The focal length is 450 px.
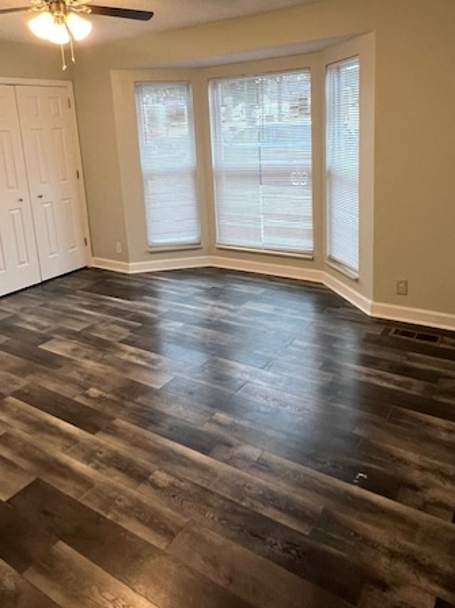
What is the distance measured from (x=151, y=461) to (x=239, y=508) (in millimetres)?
514

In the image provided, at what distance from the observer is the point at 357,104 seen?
11.0 ft

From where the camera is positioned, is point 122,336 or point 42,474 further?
point 122,336

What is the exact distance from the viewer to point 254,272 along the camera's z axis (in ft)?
16.0

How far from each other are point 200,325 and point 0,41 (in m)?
3.30

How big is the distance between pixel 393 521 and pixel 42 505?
148 cm

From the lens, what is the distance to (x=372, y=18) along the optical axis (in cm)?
285

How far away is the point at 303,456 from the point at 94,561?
984mm

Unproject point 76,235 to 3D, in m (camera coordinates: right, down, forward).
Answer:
(-1.74, -0.86, 5.22)

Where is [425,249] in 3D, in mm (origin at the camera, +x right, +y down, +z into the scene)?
(1473, -441, 3251)

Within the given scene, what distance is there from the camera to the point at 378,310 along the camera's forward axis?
143 inches

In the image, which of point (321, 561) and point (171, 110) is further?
point (171, 110)

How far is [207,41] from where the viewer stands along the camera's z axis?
12.1 ft

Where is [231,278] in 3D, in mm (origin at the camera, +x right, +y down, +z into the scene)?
(54, -340, 4757)

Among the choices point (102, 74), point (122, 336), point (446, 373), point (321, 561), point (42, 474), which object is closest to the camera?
point (321, 561)

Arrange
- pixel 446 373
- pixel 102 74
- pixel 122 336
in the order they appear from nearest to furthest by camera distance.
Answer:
1. pixel 446 373
2. pixel 122 336
3. pixel 102 74

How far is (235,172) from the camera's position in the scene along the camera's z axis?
460cm

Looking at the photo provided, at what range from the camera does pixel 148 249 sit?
16.7ft

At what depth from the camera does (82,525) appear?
2.07m

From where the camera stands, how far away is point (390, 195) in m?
3.24

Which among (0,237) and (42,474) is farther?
(0,237)

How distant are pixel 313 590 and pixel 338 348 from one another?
1.69 meters

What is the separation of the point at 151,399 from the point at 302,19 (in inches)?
117
